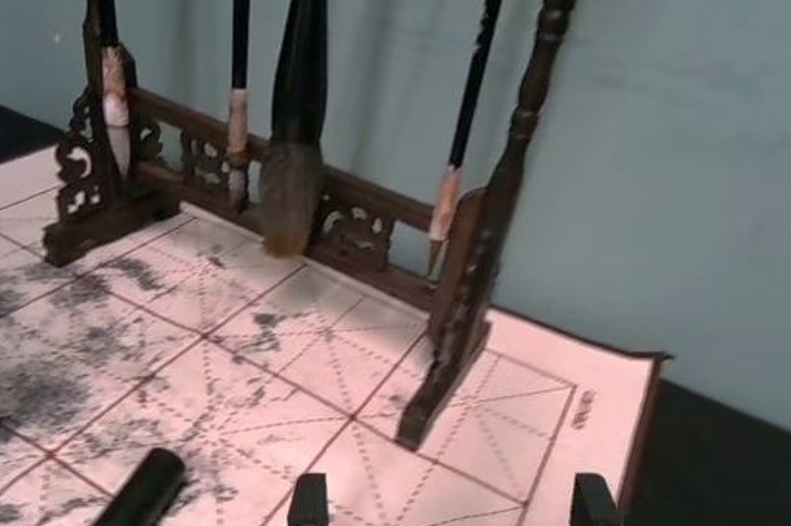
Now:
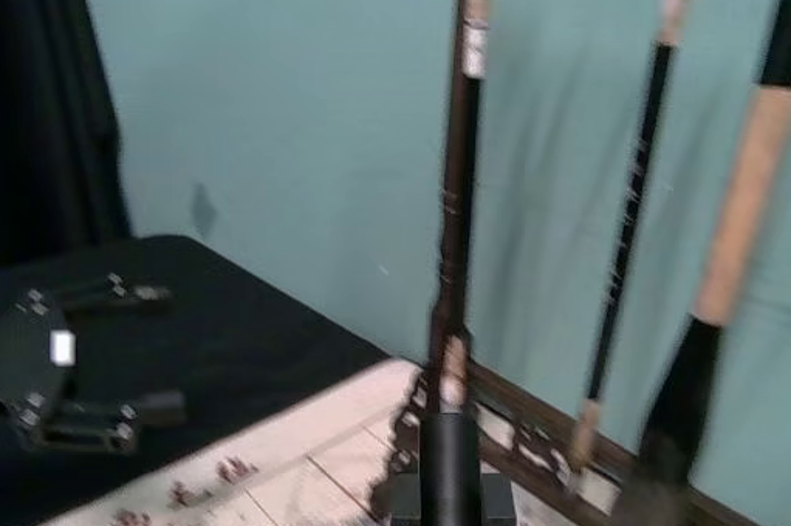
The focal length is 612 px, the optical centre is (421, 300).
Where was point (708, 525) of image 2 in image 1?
[342, 193]
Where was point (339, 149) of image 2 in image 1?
out of view
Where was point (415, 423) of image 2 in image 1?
[83, 156]
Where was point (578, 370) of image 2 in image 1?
[262, 123]
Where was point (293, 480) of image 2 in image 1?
out of view
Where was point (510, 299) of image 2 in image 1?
[191, 55]
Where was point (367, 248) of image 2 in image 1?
[32, 11]
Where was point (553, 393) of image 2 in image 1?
hidden
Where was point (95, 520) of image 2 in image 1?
out of view
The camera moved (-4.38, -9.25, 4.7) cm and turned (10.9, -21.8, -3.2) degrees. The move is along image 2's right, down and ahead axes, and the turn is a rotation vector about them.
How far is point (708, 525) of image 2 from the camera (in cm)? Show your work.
In image 1: (342, 193)
Lens distortion: small
Corrected for the turn = (342, 193) rotated by (-10.9, 21.8, 3.2) degrees = (582, 313)
Disparity in y = 313 - 525 = -212 px
Pixels from centre = 313 - 300 = 13 px
Depth = (focal length × move down - pixels from centre × move ahead) / disparity = (612 × (-9.25) - 13 × 4.7) / (-212) = (-5661 - 61.1) / (-212) = -5722.1 / (-212) = 27.0 cm
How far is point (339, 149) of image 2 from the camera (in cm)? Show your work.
In image 1: out of view, so can't triangulate
Depth by eye ≈ 53.8 cm
